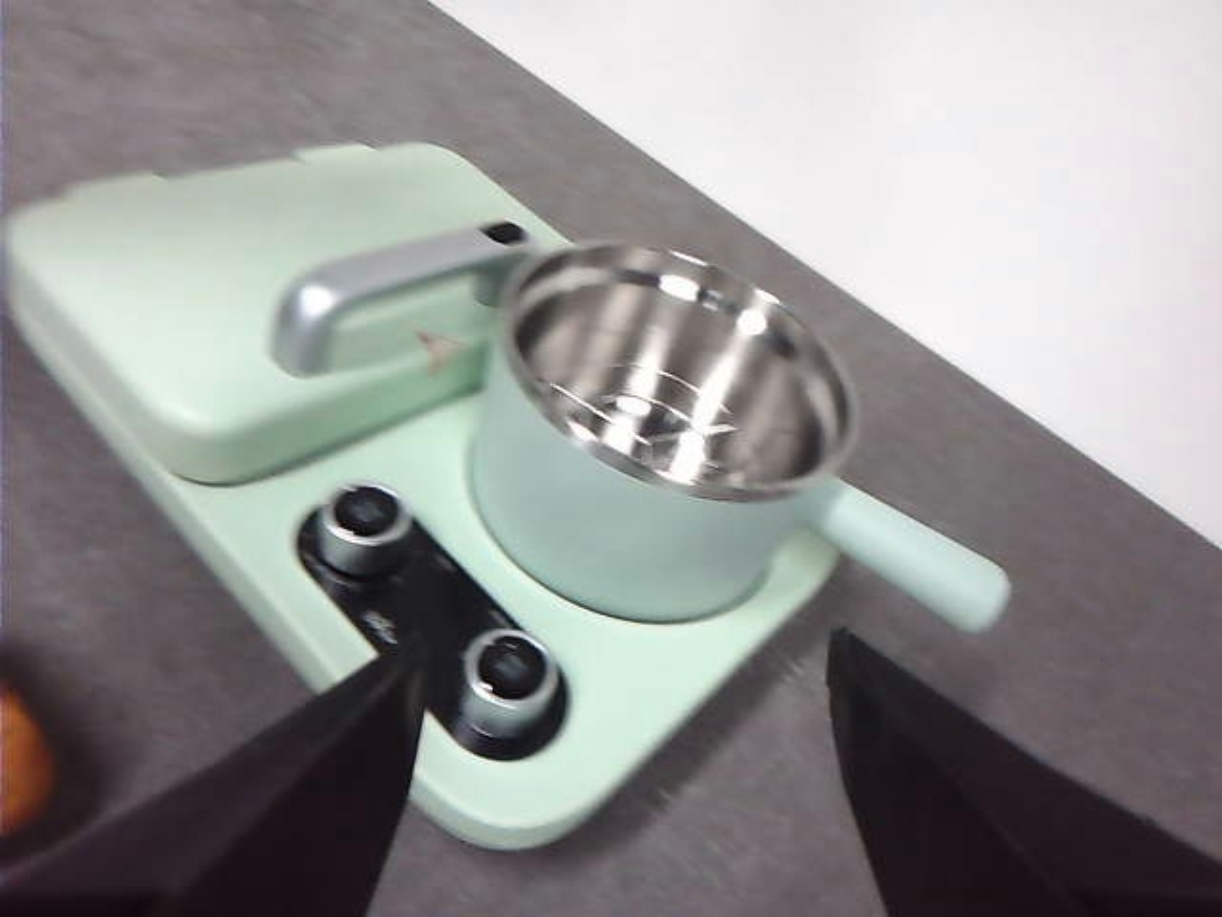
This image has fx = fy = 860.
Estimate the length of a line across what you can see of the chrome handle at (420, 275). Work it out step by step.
True size ~ 12.9 cm
Edges: (273, 339), (526, 231)
Apparent size = sqrt((526 - 273)**2 + (339 - 231)**2) = 275 px
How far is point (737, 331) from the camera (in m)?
0.408
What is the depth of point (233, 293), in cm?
37.8
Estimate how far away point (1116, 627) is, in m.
0.547
